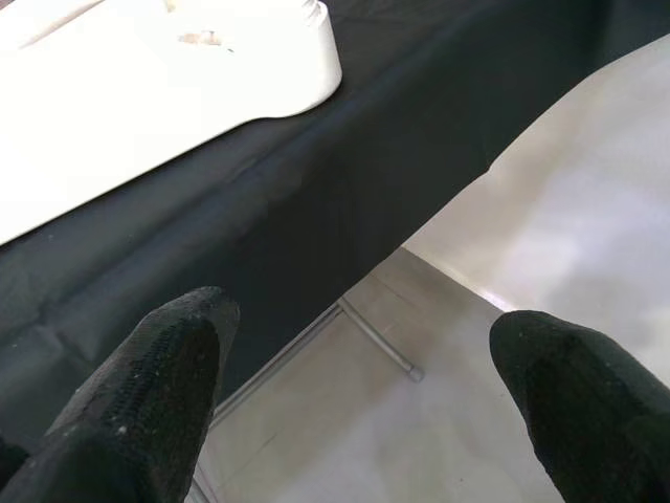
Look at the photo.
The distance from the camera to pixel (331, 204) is 28 cm.
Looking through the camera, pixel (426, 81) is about 27 cm away.
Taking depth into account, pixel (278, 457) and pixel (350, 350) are 24 cm apart.
